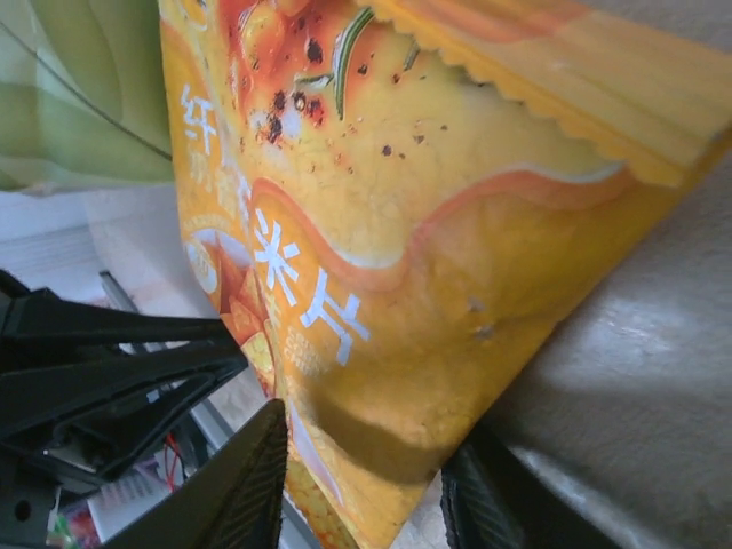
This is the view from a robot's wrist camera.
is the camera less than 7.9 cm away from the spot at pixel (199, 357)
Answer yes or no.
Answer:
No
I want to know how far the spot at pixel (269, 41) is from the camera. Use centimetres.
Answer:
About 7.5 cm
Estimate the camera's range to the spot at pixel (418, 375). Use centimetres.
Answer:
About 7.5 cm
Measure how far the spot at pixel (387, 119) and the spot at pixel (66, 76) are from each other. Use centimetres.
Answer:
About 11.1 cm
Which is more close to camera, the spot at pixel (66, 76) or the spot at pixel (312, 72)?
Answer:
The spot at pixel (312, 72)
